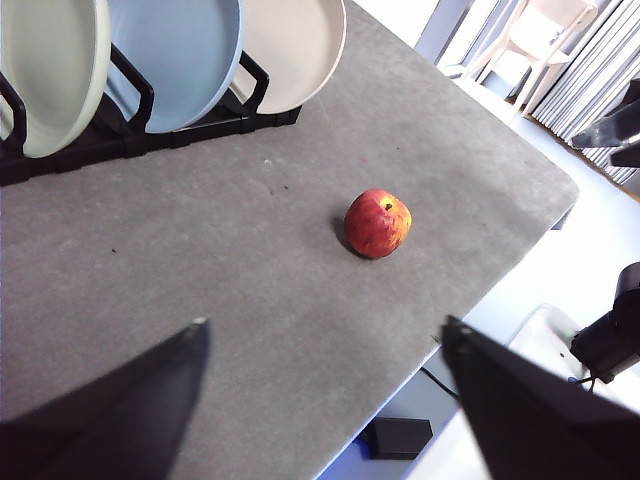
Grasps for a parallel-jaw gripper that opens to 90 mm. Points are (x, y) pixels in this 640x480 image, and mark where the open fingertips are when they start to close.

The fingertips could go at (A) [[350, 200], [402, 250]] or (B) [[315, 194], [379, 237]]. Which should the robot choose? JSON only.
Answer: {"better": "A", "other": "finger_hits_object"}

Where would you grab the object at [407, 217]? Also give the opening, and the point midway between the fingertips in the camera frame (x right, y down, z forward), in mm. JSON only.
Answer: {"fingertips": [[342, 203], [408, 247]], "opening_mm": 90, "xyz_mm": [54, -18, 516]}

